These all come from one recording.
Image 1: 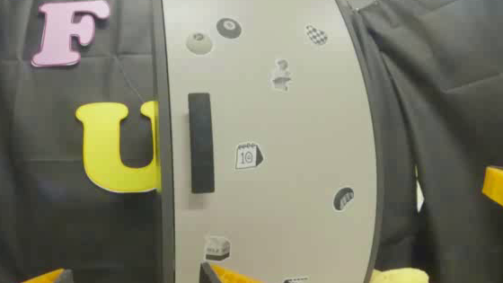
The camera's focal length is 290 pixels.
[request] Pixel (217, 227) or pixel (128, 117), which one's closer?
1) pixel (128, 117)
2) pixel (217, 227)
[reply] 2)
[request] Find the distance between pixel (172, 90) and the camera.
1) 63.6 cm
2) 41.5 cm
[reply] 2)
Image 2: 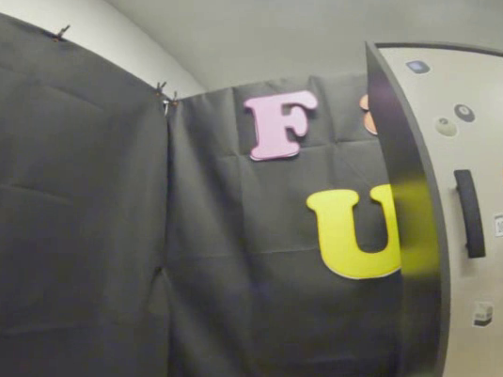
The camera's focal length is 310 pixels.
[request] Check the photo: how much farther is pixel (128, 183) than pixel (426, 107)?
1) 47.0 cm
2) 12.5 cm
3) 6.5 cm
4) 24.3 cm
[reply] 1)
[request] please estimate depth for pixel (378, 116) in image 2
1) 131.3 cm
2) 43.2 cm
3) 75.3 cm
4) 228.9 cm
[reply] 3)
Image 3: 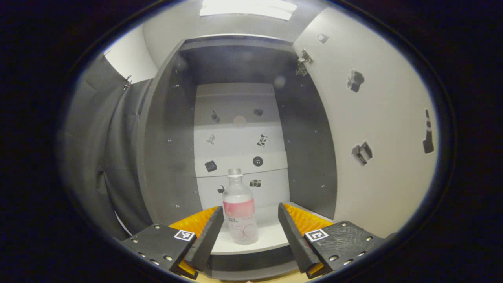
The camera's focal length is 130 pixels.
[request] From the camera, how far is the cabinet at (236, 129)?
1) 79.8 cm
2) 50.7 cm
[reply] 2)
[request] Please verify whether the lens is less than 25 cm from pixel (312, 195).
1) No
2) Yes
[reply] 1)
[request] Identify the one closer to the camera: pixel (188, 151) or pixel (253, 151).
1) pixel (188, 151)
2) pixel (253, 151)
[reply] 1)
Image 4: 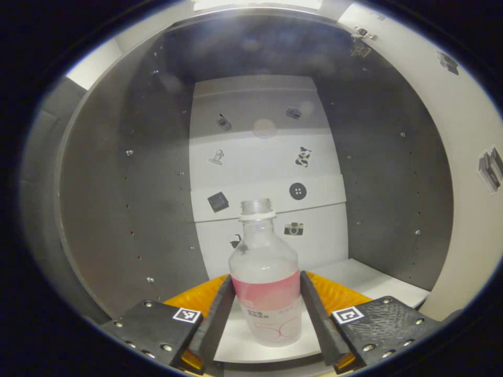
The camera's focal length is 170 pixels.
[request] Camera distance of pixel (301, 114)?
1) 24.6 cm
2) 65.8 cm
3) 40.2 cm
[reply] 3)
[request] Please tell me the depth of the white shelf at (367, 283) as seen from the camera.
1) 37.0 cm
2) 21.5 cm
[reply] 2)
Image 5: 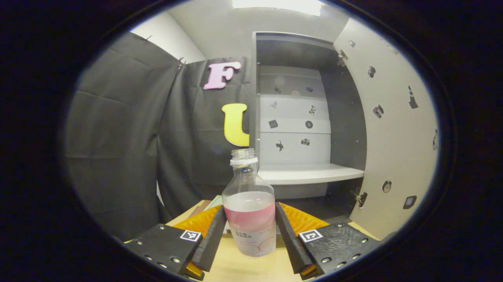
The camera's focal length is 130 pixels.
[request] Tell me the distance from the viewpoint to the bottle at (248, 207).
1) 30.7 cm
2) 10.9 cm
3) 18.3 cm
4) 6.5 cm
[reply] 2)
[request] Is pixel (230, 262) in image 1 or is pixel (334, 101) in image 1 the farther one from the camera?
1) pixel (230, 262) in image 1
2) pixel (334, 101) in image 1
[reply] 2)
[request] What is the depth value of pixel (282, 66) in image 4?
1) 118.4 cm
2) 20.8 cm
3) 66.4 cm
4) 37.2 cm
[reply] 4)
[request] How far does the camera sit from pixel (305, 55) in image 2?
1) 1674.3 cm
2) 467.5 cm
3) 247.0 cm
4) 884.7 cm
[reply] 3)
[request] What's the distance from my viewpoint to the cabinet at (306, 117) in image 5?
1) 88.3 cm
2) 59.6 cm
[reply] 2)
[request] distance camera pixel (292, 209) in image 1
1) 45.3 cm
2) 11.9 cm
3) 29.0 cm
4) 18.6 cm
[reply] 1)
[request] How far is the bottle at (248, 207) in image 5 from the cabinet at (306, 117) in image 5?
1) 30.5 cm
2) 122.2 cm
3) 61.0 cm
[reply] 3)
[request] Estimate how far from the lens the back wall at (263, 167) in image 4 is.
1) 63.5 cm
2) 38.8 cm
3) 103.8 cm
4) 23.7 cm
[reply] 2)
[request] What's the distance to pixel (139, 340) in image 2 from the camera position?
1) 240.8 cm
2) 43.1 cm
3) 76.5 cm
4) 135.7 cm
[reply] 3)
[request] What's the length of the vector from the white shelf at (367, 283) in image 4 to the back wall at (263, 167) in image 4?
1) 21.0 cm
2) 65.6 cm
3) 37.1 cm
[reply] 3)
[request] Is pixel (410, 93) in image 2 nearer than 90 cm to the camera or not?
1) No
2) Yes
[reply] 2)
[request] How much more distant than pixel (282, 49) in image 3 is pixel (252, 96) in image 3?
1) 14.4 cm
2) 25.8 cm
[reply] 2)
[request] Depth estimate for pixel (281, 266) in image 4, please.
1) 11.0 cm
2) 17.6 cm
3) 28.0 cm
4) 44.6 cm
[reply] 1)
